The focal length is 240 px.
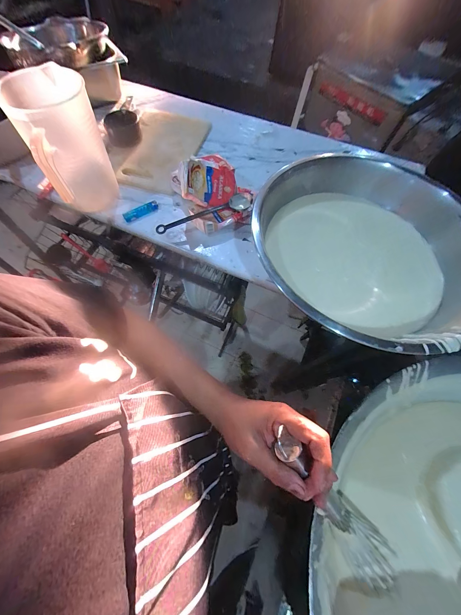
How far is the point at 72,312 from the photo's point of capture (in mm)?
233

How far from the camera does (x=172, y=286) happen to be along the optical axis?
936 millimetres

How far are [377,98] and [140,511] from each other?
168.9 centimetres

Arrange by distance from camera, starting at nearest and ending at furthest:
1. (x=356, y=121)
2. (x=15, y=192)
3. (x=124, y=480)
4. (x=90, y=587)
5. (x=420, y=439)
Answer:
(x=90, y=587)
(x=124, y=480)
(x=420, y=439)
(x=15, y=192)
(x=356, y=121)

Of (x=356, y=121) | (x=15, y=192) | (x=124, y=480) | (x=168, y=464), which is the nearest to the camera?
(x=124, y=480)

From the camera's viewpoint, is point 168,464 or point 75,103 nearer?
point 168,464

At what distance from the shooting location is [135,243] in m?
0.666

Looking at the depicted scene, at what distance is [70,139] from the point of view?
0.403 meters

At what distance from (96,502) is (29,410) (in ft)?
0.238

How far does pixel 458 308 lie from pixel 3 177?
945 mm

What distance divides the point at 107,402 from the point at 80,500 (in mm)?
60

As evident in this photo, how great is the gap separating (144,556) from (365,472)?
0.336 m

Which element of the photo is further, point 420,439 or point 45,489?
point 420,439

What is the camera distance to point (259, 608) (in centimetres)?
47.4

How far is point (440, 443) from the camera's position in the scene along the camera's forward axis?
0.404m

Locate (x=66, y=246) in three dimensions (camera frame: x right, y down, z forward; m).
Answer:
(-0.510, -0.191, 0.695)

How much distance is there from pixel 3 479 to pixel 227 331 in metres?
1.201

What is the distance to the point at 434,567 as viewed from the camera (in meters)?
0.349

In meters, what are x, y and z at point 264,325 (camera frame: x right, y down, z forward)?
(0.183, 0.095, 1.411)

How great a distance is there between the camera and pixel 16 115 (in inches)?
12.35

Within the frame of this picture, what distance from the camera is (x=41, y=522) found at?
13.2 cm

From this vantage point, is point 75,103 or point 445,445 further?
point 445,445

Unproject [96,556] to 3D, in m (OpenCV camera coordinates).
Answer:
(-0.081, 0.146, 0.142)
